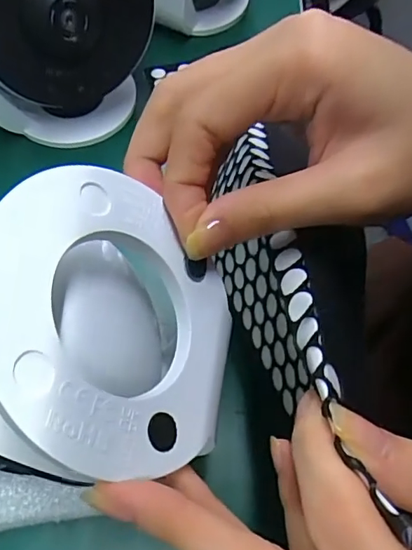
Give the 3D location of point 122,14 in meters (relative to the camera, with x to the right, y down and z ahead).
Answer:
(-0.046, -0.137, 0.261)

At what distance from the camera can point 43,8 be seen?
240 mm

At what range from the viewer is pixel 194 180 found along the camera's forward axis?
15.1 centimetres

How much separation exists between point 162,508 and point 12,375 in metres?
0.047

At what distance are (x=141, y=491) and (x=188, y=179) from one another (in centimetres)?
8.7

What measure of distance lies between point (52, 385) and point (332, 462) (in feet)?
0.216

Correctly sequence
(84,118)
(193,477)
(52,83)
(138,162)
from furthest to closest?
(84,118), (52,83), (138,162), (193,477)

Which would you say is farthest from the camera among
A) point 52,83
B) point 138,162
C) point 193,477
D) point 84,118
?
point 84,118

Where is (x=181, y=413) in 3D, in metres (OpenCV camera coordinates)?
(-0.008, 0.038, 0.136)

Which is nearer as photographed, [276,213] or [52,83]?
[276,213]

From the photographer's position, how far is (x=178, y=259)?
155mm

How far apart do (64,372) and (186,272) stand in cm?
5.5

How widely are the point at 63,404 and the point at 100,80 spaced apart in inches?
8.70

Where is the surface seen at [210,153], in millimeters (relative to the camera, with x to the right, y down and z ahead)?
(0, -36, 151)

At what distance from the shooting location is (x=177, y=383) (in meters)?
0.139

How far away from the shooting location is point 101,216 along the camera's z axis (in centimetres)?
13.8

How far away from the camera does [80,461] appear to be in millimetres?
110

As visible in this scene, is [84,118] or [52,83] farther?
[84,118]

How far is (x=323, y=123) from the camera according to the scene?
0.145 m

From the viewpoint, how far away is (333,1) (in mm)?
886

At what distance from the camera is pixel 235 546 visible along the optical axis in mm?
112

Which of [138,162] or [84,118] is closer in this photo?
[138,162]

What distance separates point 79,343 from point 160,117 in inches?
2.90
